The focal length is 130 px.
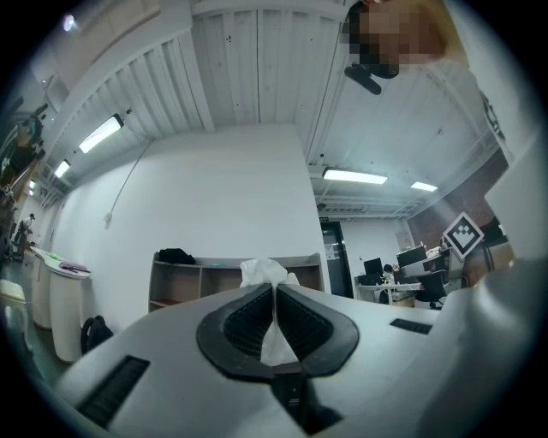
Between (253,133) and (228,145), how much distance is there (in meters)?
0.33

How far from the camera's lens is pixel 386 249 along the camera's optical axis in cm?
323.2

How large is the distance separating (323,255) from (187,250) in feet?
2.68

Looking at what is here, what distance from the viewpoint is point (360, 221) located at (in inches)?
142.90

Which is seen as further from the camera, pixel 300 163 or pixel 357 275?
pixel 357 275

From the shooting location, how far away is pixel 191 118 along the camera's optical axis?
1193 mm

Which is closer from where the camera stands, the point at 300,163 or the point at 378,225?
the point at 300,163

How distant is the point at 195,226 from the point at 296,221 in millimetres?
651

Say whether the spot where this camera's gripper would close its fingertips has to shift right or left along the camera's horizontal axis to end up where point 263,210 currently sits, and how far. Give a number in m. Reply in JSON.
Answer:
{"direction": "left", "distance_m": 0.070}

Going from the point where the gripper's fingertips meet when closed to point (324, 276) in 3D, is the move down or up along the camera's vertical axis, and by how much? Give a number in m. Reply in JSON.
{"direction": "down", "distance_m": 0.274}

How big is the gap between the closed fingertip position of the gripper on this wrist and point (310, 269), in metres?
0.63

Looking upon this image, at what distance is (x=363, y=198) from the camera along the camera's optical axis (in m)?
2.66

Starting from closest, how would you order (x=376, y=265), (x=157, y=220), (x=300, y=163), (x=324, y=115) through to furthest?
(x=157, y=220)
(x=300, y=163)
(x=324, y=115)
(x=376, y=265)

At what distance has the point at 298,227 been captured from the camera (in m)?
0.79

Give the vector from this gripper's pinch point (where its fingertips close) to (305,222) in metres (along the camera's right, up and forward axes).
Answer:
(0.198, 0.028, 0.693)

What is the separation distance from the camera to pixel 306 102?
3.698 ft

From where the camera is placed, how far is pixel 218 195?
86.4 centimetres

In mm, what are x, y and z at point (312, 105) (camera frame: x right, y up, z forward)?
(450, 1302, 1159)

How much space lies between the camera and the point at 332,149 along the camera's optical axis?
5.579 ft

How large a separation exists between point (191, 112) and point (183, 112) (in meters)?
0.10

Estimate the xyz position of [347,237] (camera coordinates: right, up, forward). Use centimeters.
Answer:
(215.9, -53.9, 341.9)

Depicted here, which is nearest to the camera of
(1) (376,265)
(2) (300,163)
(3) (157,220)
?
(3) (157,220)

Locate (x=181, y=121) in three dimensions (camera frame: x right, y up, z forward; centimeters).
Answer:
(-114.4, 123.7, 118.5)

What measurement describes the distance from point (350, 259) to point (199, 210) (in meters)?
3.73

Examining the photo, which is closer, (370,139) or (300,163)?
(300,163)

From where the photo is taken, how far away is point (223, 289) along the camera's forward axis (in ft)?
2.01

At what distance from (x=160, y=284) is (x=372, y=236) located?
15.444ft
